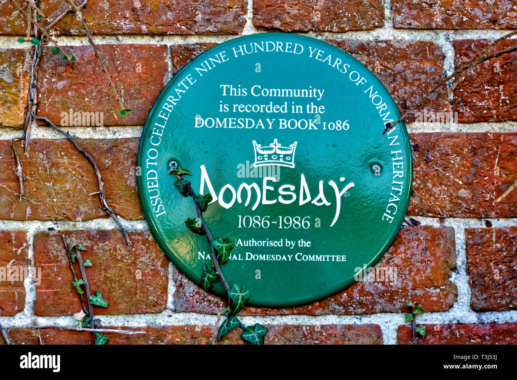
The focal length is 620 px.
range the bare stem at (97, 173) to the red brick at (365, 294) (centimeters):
22.5
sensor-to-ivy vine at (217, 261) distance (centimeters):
46.0
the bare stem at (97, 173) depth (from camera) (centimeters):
47.4
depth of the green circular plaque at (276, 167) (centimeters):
47.1
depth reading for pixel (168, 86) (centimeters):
47.6
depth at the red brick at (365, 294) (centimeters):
46.7
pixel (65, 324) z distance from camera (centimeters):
46.5
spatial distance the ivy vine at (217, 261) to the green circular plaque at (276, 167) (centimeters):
8.4
